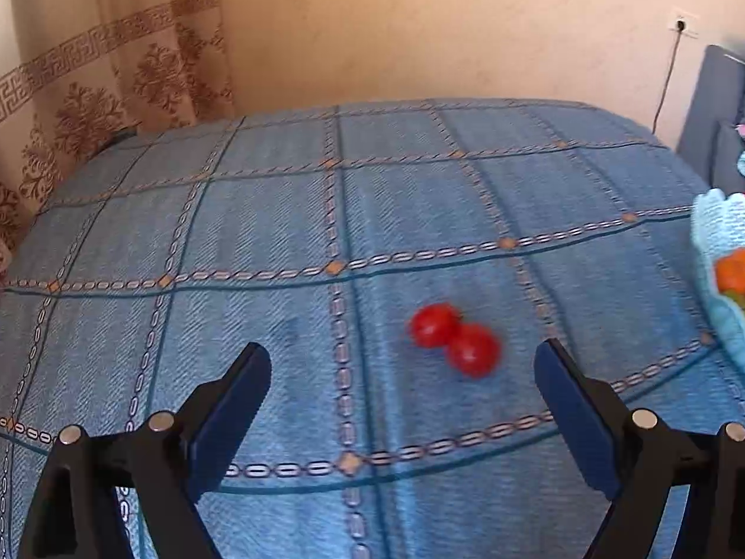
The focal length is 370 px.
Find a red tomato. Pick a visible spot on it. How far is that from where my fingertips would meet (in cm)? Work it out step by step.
Where the fingertips would meet: at (401, 340), depth ≈ 13.1 cm
Red tomato: at (434, 324), depth ≈ 19.4 cm
Forward = object depth - fingertip depth = 19.4 - 13.1 = 6.3 cm
Right of the fingertips ≈ 1.8 cm
Down from the fingertips ≈ 0.8 cm
Total distance = sqrt(forward^2 + right^2 + down^2) = sqrt(6.3^2 + 1.8^2 + 0.8^2) = 6.6 cm
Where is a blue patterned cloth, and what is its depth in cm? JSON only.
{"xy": [394, 488], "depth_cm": 14.5}
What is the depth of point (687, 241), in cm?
26.3
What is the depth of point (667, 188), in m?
0.317
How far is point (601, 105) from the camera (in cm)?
109.2
